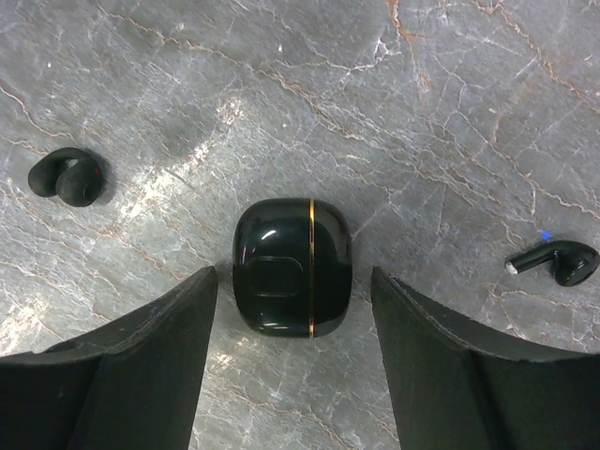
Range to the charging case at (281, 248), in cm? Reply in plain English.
That's 12.8cm.
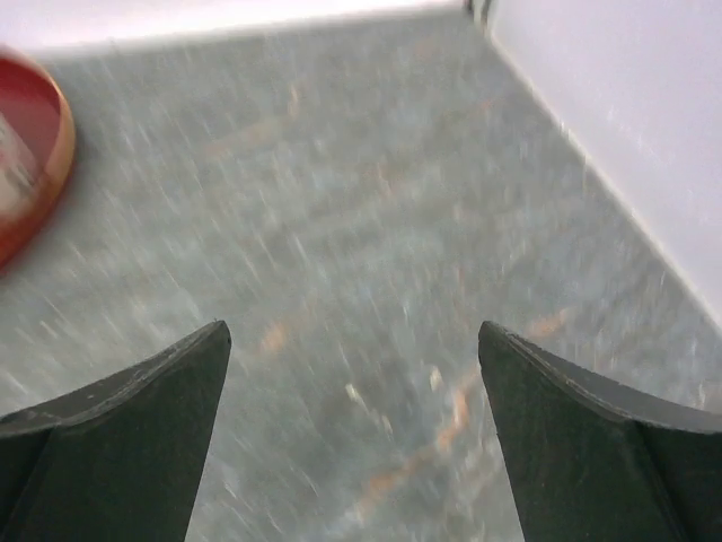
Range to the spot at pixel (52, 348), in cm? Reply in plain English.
That's 25.1cm.
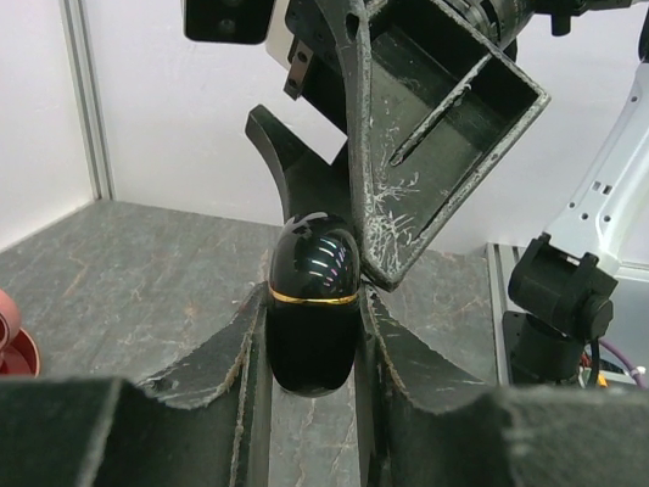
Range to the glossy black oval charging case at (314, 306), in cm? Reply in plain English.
That's 10.6cm.
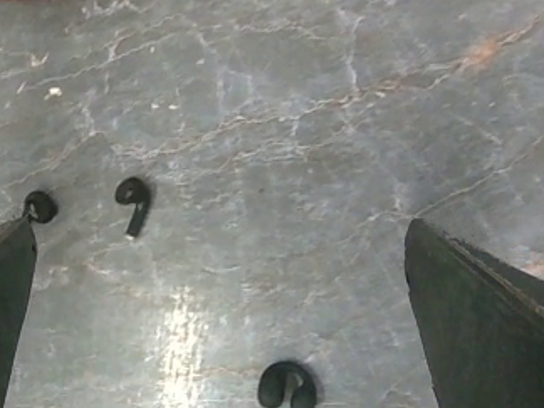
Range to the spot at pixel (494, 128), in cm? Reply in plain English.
That's 31.0cm.
